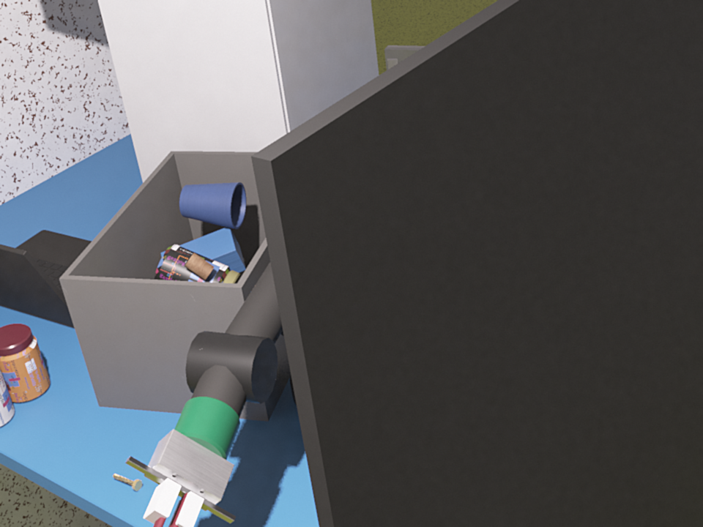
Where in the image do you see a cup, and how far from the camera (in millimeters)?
[214, 203], 1559 millimeters

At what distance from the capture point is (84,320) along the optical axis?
4.679 ft

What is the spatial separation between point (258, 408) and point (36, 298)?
1.509 ft

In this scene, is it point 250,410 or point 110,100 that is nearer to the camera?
point 250,410

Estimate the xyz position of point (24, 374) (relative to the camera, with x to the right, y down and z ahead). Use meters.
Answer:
(-0.471, 0.160, 1.512)

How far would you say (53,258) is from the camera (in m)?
1.871

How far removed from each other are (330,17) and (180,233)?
0.438 m

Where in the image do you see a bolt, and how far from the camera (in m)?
(135, 483), 1.345 m

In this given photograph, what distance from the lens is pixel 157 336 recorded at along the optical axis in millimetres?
1407

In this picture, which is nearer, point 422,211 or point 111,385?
point 422,211

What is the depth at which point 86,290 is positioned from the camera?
139.6cm

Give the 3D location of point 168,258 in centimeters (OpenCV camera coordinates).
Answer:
(-25.9, -0.8, 148.8)

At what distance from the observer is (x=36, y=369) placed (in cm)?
152.4

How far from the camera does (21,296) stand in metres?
1.686

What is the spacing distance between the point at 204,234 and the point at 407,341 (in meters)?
0.811

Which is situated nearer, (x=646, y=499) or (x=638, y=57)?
(x=638, y=57)

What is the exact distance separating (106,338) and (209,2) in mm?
524

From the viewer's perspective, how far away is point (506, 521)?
1.334 metres

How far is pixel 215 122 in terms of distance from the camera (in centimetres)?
168.1
